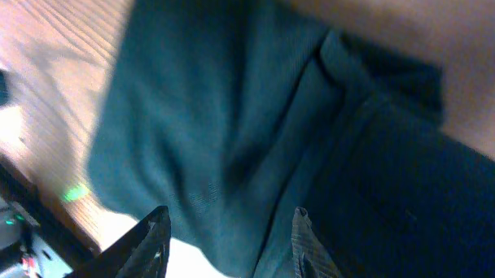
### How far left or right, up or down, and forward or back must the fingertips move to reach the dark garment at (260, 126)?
Right: 1.9 cm, up: 0.1 cm and forward: 9.0 cm

